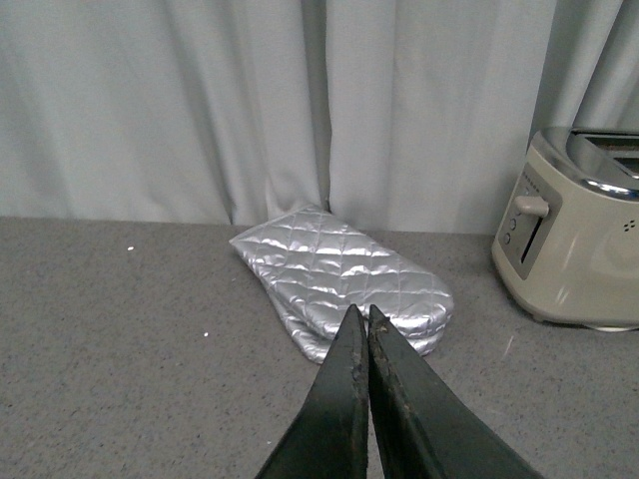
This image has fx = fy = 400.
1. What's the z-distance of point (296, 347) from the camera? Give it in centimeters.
42.4 centimeters.
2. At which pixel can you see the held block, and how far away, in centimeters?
Held block not found.
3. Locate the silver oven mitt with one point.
(340, 273)
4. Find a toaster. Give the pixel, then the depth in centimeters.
(590, 239), 38.0 centimeters
